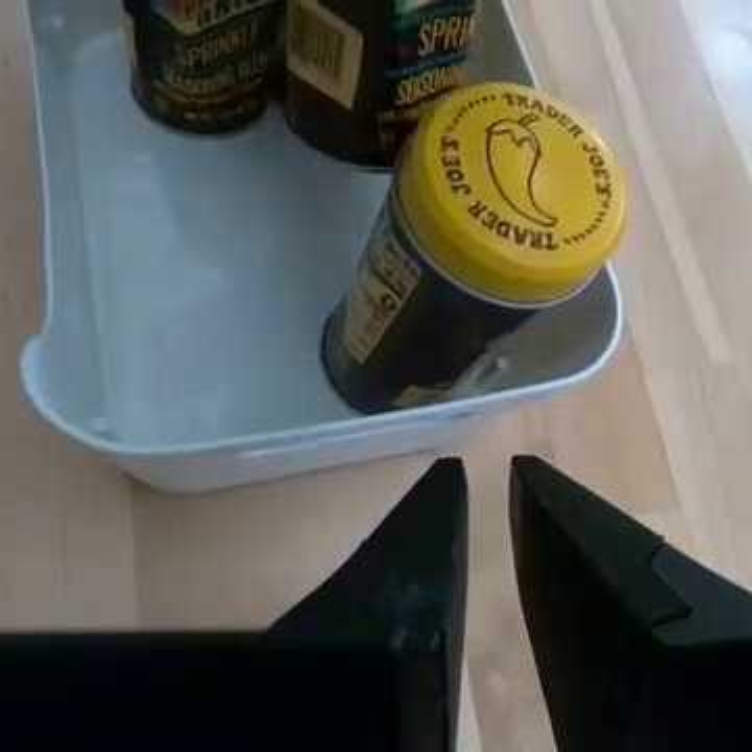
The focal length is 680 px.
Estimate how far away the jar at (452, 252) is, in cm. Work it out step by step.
True size ≈ 4.4 cm
Edges: (379, 218), (561, 302)
Apparent size = √((561 − 379)² + (302 − 218)²) = 200 px
Distance from the camera = focal length × true size ÷ apparent size = 680 × 4.4 ÷ 200 = 15.0 cm
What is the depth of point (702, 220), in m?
0.311
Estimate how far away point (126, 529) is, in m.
0.202
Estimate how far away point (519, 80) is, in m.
0.201
